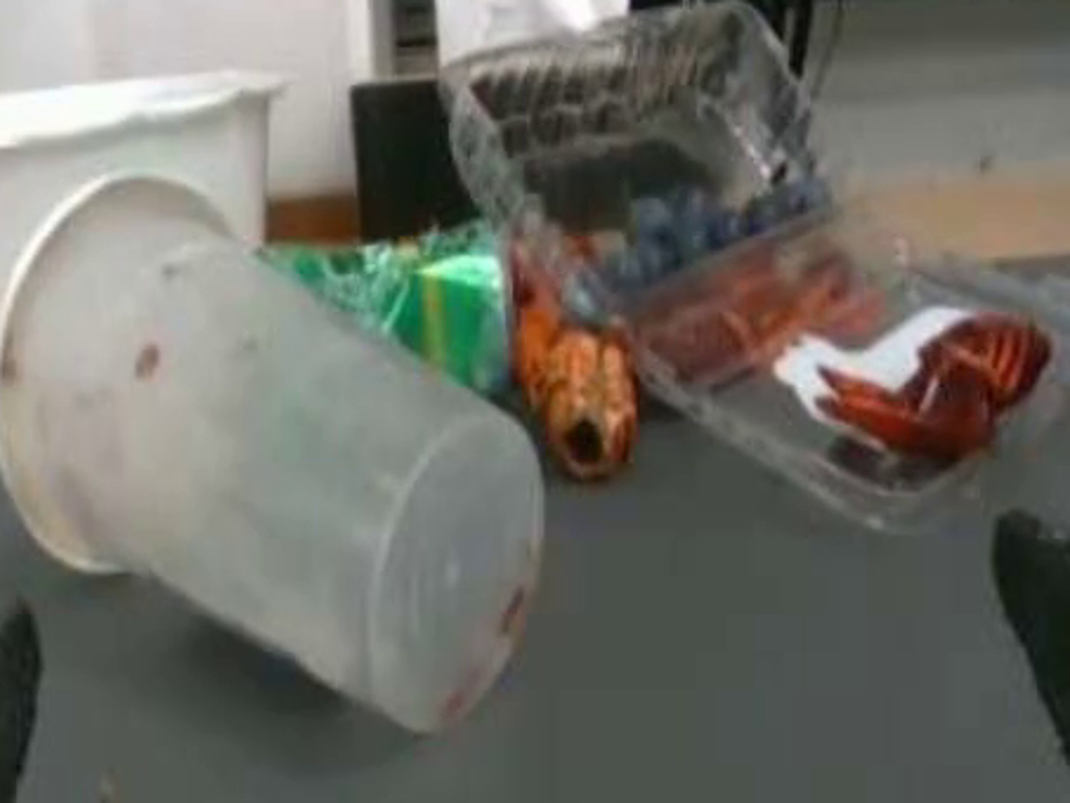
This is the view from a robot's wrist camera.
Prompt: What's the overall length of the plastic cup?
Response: 15.2 cm

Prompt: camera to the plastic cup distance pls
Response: 26.5 cm

